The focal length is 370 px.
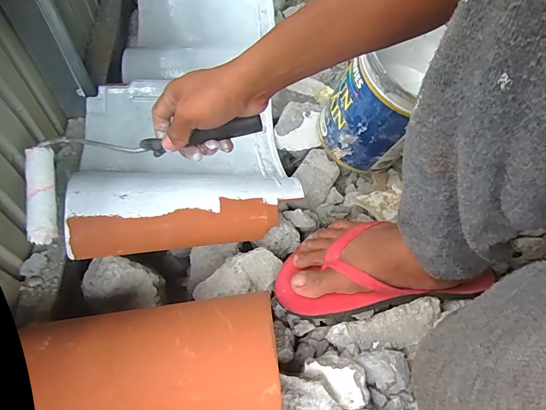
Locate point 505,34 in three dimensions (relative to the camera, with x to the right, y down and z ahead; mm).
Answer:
(119, -88, 192)

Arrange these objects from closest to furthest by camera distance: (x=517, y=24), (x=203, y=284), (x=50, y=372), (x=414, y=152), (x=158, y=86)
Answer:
(x=517, y=24) < (x=414, y=152) < (x=50, y=372) < (x=203, y=284) < (x=158, y=86)

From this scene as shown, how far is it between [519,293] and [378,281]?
0.592ft

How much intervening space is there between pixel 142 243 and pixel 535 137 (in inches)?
17.07

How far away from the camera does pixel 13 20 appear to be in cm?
50.0

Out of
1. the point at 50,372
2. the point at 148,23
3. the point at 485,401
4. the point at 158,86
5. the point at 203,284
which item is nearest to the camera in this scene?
the point at 485,401

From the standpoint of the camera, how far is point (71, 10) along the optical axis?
2.498 feet

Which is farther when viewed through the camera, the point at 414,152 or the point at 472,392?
the point at 414,152

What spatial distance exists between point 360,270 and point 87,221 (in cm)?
34.1

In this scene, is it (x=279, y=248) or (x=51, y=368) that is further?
(x=279, y=248)

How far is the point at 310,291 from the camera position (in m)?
0.456

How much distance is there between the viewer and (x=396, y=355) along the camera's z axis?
0.413 metres

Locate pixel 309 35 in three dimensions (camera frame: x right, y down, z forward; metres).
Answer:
(0.033, -0.153, 0.337)

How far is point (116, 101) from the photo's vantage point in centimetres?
62.5

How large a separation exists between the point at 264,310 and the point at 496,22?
314mm

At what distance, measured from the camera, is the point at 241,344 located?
1.210ft

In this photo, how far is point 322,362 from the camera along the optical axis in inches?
16.69

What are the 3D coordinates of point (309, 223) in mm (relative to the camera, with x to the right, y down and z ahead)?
(56, 28, 573)

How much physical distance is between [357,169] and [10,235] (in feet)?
1.750

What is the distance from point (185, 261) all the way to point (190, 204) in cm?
16.3

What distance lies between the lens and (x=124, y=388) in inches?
13.99

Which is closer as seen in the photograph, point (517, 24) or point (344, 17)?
point (517, 24)

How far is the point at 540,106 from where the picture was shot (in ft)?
0.671
